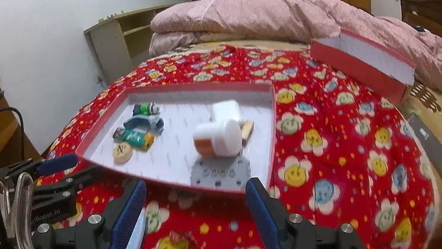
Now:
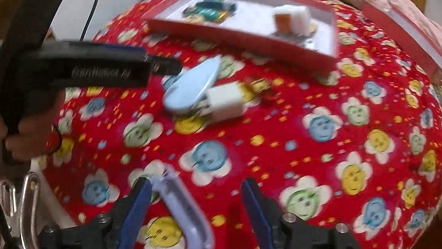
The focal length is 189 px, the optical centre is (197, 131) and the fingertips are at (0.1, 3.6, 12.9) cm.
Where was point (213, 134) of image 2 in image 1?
out of view
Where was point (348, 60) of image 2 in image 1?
[293, 158]
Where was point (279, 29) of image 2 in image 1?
[202, 155]
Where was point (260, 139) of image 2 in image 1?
out of view
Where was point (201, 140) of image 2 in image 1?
out of view
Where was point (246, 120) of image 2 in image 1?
out of view
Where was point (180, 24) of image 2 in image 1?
[105, 169]
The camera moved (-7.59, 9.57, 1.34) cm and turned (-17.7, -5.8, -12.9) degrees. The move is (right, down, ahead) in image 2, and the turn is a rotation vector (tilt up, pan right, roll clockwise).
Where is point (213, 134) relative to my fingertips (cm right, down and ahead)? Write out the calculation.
Match in image 1: out of view, so can't triangulate
Depth ≈ 16.5 cm
Right of the camera = (x − centre x) × depth ÷ focal length = (213 − 197) × 16.5 ÷ 189 = 1.4 cm
Down from the camera = (y − centre y) × depth ÷ focal length = (134 − 131) × 16.5 ÷ 189 = 0.3 cm
Offset = (right, down, depth) − fingertips = (1.4, 0.3, 16.5) − (0.1, 3.6, 12.9) = (1.3, -3.3, 3.6) cm
Would the fingertips close on that exact spot? no
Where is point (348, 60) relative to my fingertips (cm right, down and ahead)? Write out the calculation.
Match in image 1: (293, 158)
Lens distortion: too large to triangulate
Depth ≈ 18.3 cm
Right of the camera ≈ 20.7 cm
Down from the camera ≈ -9.7 cm
Offset = (right, down, depth) − fingertips = (20.7, -9.7, 18.3) − (0.1, 3.6, 12.9) = (20.6, -13.3, 5.4) cm
Would the fingertips close on that exact spot? no
